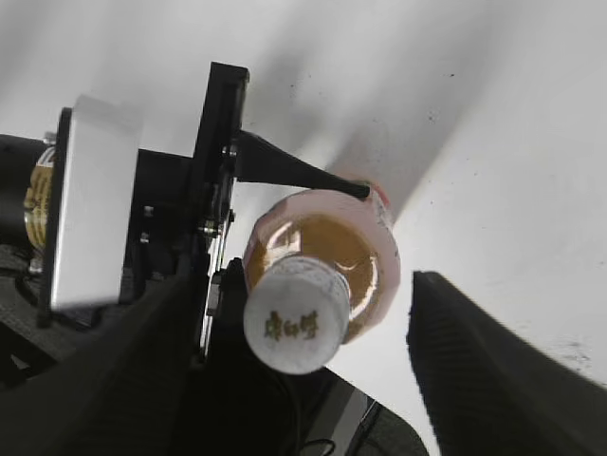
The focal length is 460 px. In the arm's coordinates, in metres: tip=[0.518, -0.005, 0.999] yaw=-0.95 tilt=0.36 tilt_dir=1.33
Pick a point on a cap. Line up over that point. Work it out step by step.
Cap: pixel (295, 326)
Spot straight below the gripper: (305, 301)
Gap right in the picture ≈ -0.002 m
Gap up in the picture ≈ -0.007 m
Picture right, in the arm's axes = (cos(yaw), sin(yaw)) = (cos(-0.95), sin(-0.95)) = (0.582, -0.813)
Picture up, in the arm's axes = (-sin(yaw), cos(yaw)) = (0.813, 0.582)
Move = gap right × picture right + gap up × picture up = -0.002 × (0.582, -0.813) + (-0.007) × (0.813, 0.582) = (-0.007, -0.002) m
Goal = tip + move = (0.518, -0.005) + (-0.007, -0.002) = (0.511, -0.007) m
Length of the move = √((-0.007)² + (-0.002)²) = 0.007 m
Lined up already (within 0.02 m)? 0.007 < 0.02, so yes
